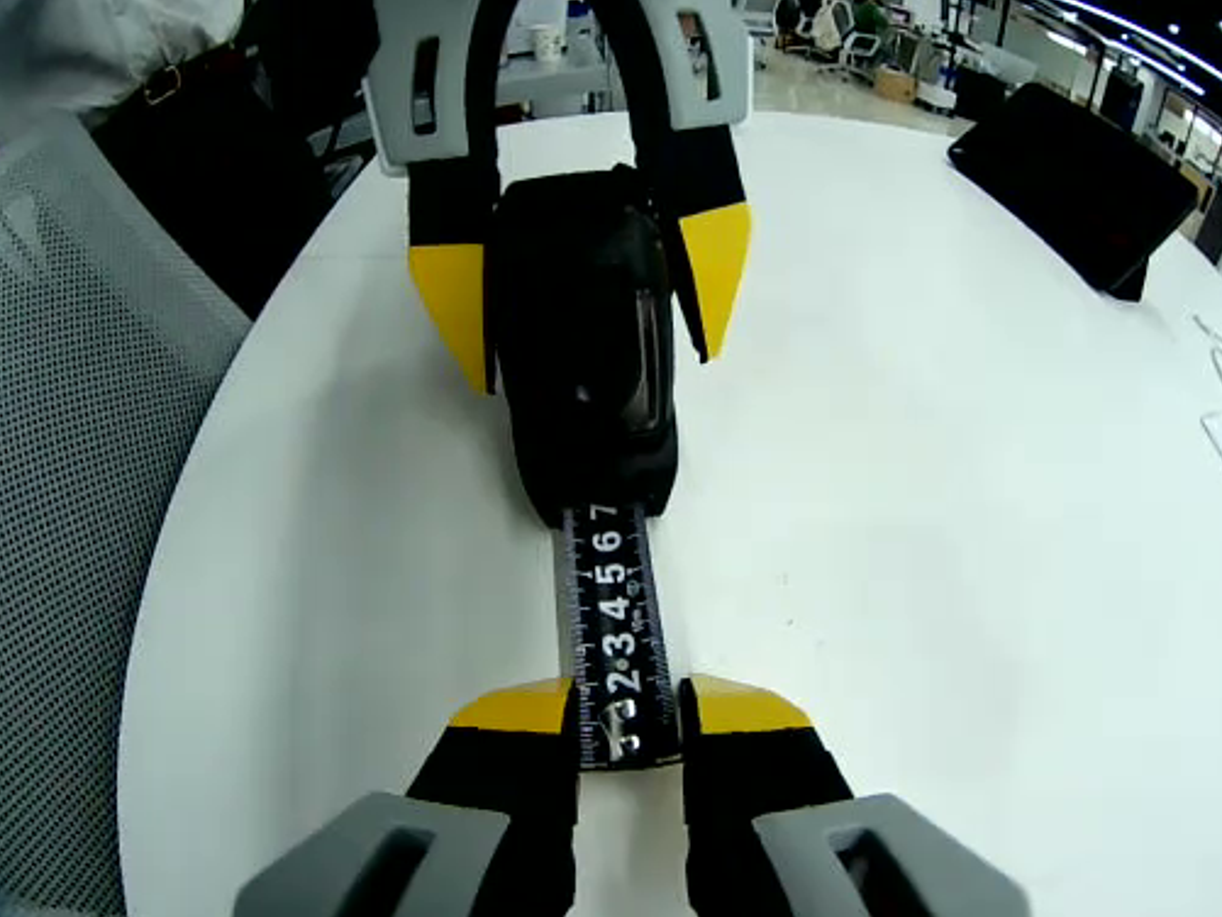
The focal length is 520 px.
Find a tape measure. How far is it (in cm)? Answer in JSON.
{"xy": [630, 730], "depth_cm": 10.7}
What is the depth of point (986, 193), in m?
0.34
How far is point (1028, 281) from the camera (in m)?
0.25
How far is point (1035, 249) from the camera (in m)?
0.28
